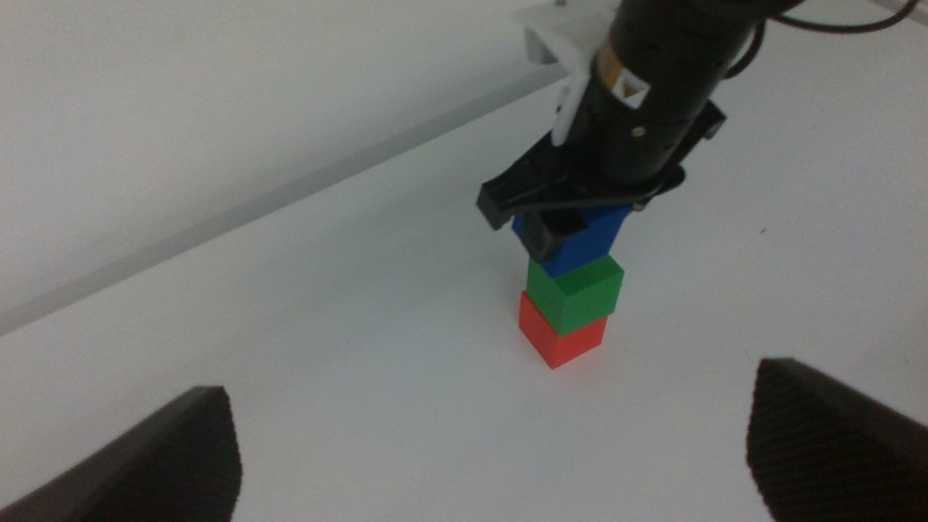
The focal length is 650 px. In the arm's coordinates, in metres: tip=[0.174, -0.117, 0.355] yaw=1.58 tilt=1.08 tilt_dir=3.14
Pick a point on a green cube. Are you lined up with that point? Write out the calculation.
Green cube: at (574, 297)
Where the gripper would land if lowered straight down: below the picture
Error right in the picture ≈ 0.073 m
Error up in the picture ≈ 0.216 m
Picture right, in the arm's axes = (cos(yaw), sin(yaw)) = (cos(1.58), sin(1.58)) = (-0.009, 1.000)
Picture up, in the arm's axes = (-sin(yaw), cos(yaw)) = (-1.000, -0.009)
Move = error right · picture right + error up · picture up = 0.073 · (-0.009, 1.000) + 0.216 · (-1.000, -0.009) = (-0.217, 0.071) m
New position = tip + move = (0.174, -0.117) + (-0.217, 0.071) = (-0.043, -0.046) m
Length of the move = √((-0.217)² + 0.071²) = 0.228 m
Lined up (within 0.02 m)? 0.228 ≥ 0.02, so no
